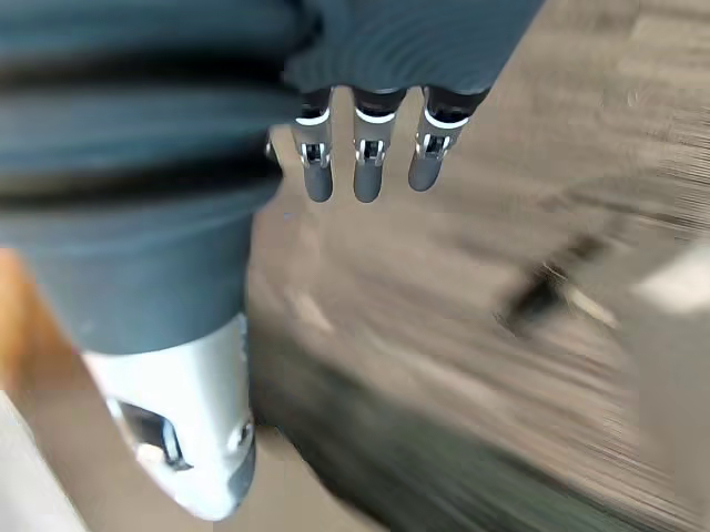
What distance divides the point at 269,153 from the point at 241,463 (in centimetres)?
9.5

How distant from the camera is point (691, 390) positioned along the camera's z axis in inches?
11.45

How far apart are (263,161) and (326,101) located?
0.07 m

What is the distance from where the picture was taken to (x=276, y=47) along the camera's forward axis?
51mm

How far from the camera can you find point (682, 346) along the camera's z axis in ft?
0.93

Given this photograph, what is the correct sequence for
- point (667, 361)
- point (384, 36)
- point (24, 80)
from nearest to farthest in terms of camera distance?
1. point (24, 80)
2. point (384, 36)
3. point (667, 361)

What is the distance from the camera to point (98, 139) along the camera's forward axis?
0.147 ft

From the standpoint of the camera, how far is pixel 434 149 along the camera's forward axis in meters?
0.14

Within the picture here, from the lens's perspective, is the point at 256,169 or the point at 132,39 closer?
the point at 132,39

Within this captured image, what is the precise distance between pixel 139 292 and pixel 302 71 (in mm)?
52

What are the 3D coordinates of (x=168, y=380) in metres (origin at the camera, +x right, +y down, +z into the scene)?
(-0.041, 0.023, 0.077)

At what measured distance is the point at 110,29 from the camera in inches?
1.51

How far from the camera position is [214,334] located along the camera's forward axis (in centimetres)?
7.7

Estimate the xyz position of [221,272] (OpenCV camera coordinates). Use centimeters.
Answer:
(-2.6, -0.1, 6.9)

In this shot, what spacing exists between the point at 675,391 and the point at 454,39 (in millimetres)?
397

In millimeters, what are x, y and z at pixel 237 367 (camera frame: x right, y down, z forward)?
(-28, 23, 88)

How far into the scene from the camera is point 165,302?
6.6cm

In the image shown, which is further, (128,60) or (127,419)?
(127,419)

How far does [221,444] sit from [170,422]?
0.02 metres

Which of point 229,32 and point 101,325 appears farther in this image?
point 101,325

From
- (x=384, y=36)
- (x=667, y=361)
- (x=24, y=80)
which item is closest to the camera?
(x=24, y=80)

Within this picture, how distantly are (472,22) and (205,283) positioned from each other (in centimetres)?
7.1

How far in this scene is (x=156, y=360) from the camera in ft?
0.24
